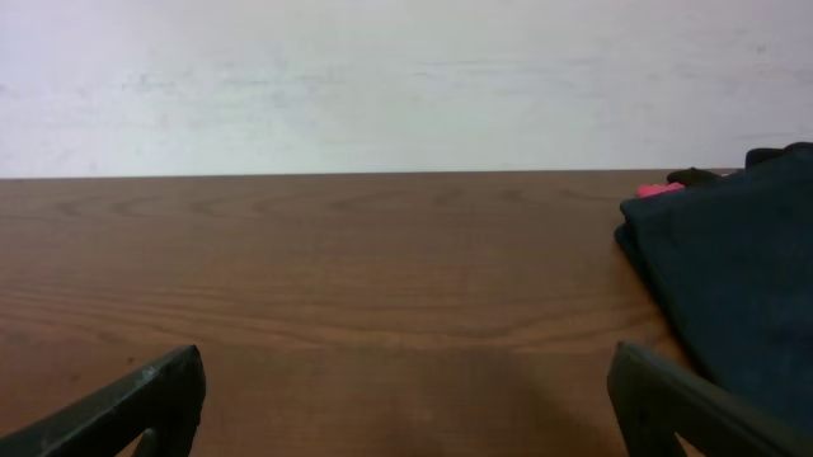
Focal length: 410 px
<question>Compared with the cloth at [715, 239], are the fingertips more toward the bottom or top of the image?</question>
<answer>bottom</answer>
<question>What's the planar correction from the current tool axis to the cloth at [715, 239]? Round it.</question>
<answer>26 centimetres to the right, 8 centimetres down</answer>
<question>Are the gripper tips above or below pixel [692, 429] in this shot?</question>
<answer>above</answer>
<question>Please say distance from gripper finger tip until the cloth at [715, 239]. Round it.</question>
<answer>36 centimetres</answer>
